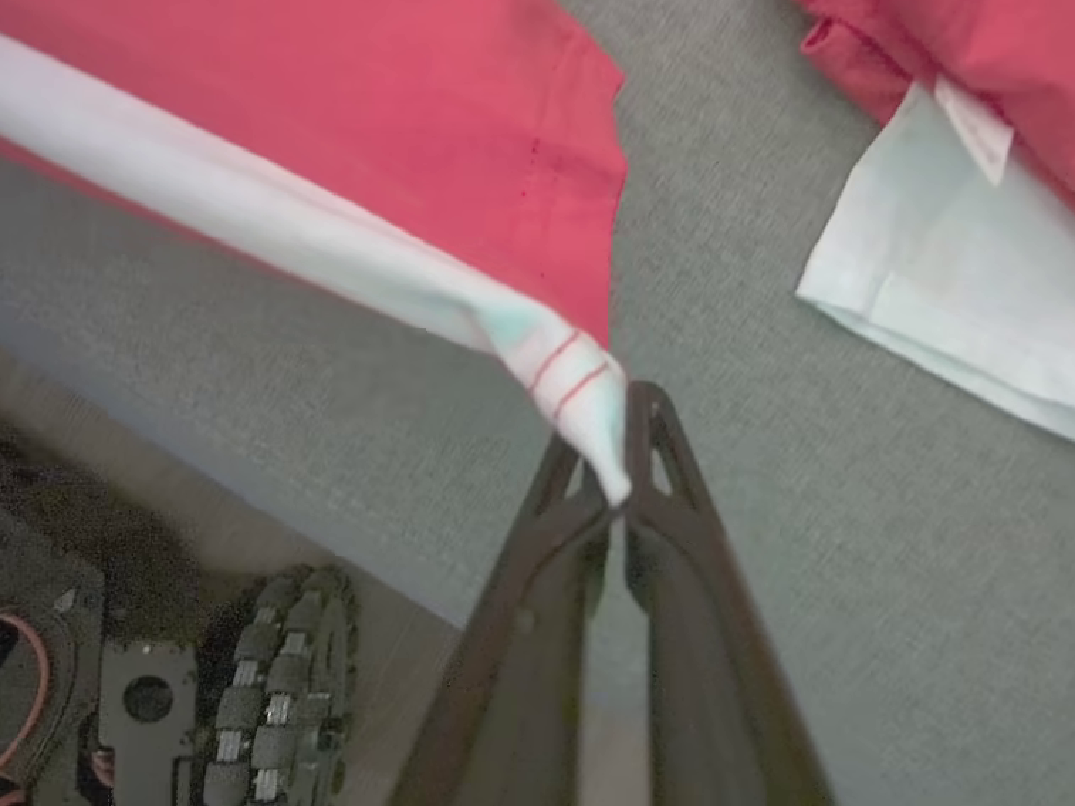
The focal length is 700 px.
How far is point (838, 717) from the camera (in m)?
0.227
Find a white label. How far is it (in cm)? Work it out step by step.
Pixel: (983, 132)
Endpoints: (941, 77), (1006, 163)
Apparent size = sqrt((1006 - 941)**2 + (163 - 77)**2) = 108 px
Actual size ~ 3.0 cm
Distance from the camera = focal length * actual size / apparent size = 700 * 3.0 / 108 = 19.4 cm
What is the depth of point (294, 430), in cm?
20.5
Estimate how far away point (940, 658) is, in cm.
23.0
